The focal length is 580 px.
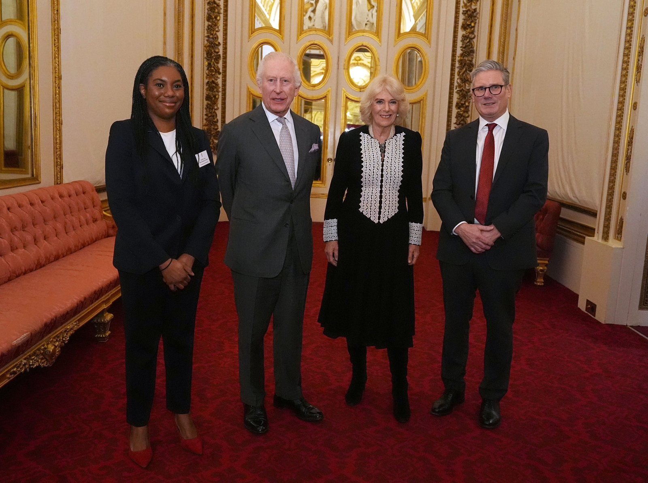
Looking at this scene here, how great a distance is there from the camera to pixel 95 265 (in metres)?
3.96

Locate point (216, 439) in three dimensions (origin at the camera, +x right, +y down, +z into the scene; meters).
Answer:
(-0.48, 0.88, 2.58)

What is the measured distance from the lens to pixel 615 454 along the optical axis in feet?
8.42

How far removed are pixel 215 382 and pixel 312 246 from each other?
1039mm

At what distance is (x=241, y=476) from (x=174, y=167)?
1237 millimetres

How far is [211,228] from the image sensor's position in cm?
236

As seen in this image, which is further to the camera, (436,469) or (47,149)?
(47,149)

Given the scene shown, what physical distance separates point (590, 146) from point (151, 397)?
4.65 m

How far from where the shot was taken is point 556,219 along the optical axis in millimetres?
5797

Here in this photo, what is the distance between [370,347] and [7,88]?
298 cm

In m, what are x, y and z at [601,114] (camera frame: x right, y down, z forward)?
(2.49, -1.14, 5.20)

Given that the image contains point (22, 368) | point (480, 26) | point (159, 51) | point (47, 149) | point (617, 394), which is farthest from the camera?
point (480, 26)

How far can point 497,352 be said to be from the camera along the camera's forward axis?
2.75 m

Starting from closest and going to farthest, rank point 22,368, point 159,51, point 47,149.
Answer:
point 22,368 → point 47,149 → point 159,51

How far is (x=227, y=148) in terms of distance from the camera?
8.16ft

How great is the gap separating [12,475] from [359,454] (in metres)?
1.38

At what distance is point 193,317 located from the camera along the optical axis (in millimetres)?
2428

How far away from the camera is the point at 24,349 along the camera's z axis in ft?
8.94

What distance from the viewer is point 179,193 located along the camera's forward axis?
2.24 metres

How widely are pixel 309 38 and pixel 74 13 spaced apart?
471cm

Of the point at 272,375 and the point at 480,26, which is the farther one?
the point at 480,26

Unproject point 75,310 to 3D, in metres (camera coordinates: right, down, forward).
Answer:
(-1.40, 0.39, 3.27)

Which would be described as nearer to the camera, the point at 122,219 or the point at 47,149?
the point at 122,219
